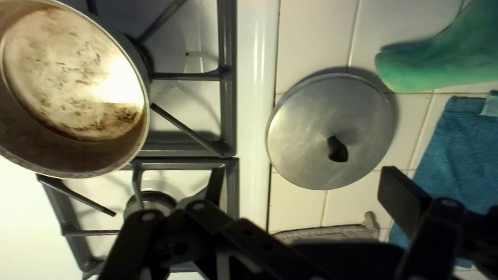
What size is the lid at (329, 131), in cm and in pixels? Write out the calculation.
Physical size ≈ 15.6 cm
Edges: (297, 186), (361, 77)
Apparent size = √((361 − 297)² + (186 − 77)²) = 126 px
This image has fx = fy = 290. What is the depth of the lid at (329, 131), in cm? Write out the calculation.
Depth = focal length × physical size ÷ apparent size = 290 × 15.6 ÷ 126 = 35.9 cm
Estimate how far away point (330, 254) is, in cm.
9.0
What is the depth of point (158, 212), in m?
0.112
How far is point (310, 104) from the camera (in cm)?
32.3
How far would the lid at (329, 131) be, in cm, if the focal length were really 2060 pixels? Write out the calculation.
Depth = focal length × physical size ÷ apparent size = 2060 × 15.6 ÷ 126 = 255.0 cm
